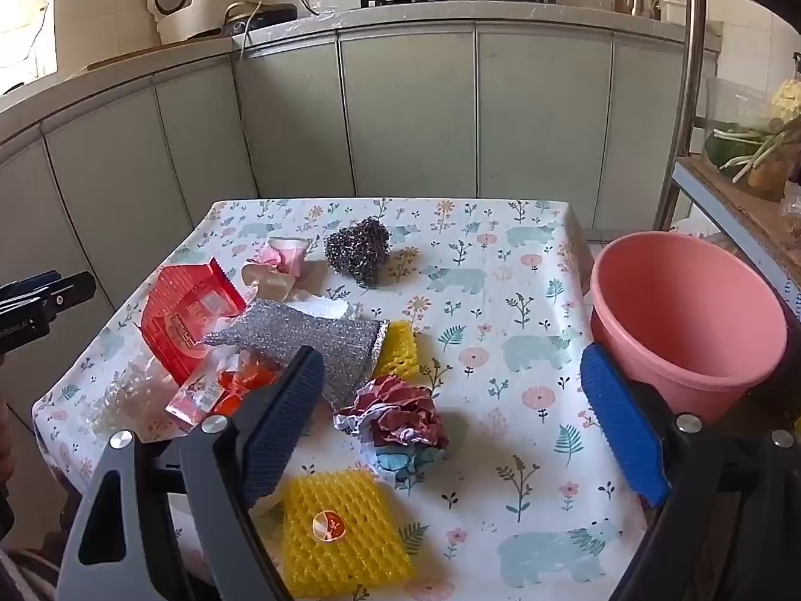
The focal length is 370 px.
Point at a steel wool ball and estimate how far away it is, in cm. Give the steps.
Position in the image: (358, 241)
Edge pixels: (343, 276), (375, 217)
Span in pixels = √((375 − 343)² + (276 − 217)²) = 67 px
Actual span ≈ 6.8 cm
Distance = focal length × actual span / span in pixels = 370 × 6.8 / 67 = 37.6 cm
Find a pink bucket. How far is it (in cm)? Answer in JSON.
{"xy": [686, 314], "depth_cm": 40.7}
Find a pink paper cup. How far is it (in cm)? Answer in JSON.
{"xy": [289, 253], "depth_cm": 35.7}
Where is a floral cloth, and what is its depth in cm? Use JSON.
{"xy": [511, 452], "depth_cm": 20.6}
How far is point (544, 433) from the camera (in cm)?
21.5
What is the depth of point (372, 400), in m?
0.196
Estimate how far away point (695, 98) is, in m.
0.512
